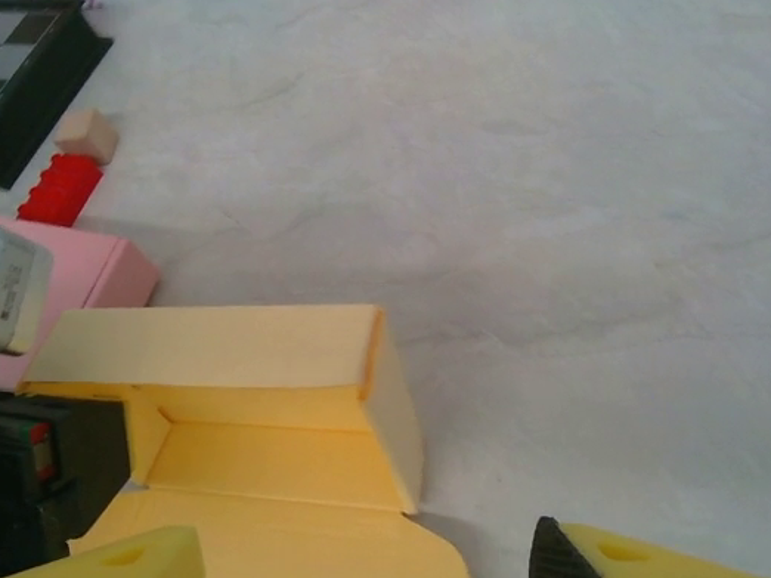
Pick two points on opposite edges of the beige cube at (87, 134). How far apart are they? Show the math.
True size: about 3.6 cm
Edges: (82, 153), (96, 109)
Size in the image = sqrt((96 - 82)^2 + (153 - 109)^2) = 46 px
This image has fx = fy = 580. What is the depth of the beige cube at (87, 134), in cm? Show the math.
Distance = focal length * true size / size in the image = 580 * 3.6 / 46 = 45.4 cm
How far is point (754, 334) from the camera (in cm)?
27.8
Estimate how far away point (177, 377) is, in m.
0.213
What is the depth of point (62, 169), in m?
0.430
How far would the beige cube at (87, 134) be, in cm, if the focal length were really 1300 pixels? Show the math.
Distance = focal length * true size / size in the image = 1300 * 3.6 / 46 = 101.7 cm
